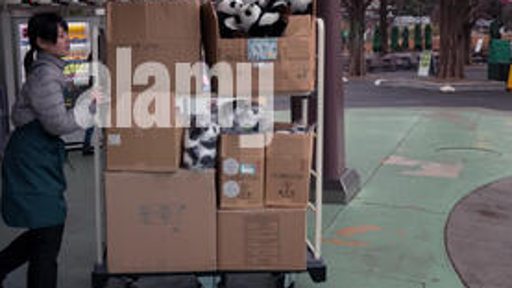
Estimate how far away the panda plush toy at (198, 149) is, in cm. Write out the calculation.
Opposite edges: (201, 126), (201, 169)
Actual span ~ 24.8 cm
Span in pixels = 169 - 126 = 43 px
Focal length ~ 600 px
Distance from the camera = focal length * actual span / span in pixels = 600 * 24.8 / 43 = 346.0 cm
